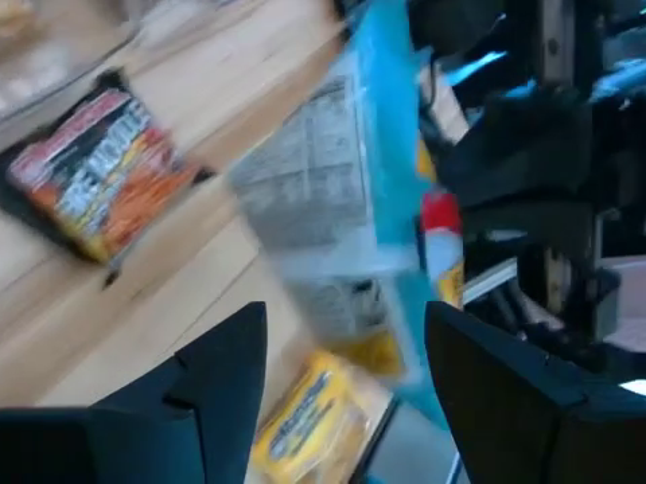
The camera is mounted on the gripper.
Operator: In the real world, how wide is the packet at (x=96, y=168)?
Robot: 11.9 centimeters
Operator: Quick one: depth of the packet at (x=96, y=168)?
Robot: 31.6 centimeters
